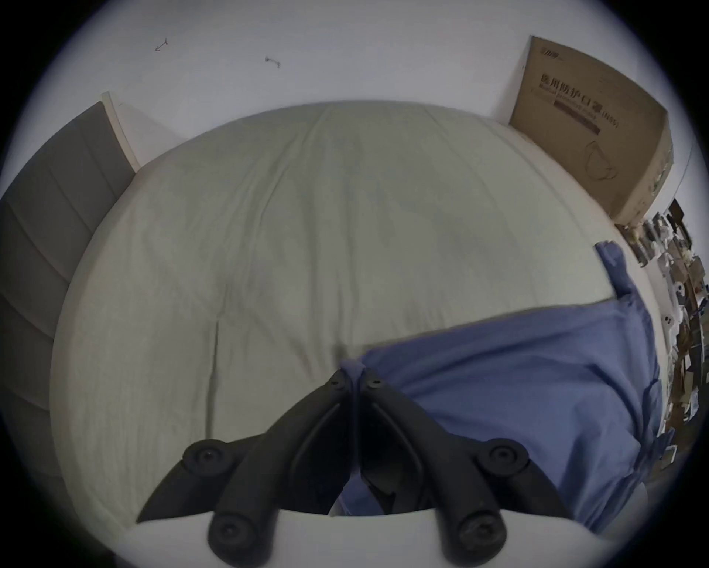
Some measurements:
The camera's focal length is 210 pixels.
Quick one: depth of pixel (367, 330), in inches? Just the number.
5.3
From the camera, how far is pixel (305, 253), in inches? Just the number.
6.6
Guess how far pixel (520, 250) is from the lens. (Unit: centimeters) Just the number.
17.5
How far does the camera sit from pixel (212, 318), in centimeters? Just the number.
13.7
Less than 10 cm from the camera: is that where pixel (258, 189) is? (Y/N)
N
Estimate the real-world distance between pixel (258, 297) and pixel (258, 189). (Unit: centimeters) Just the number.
15.1
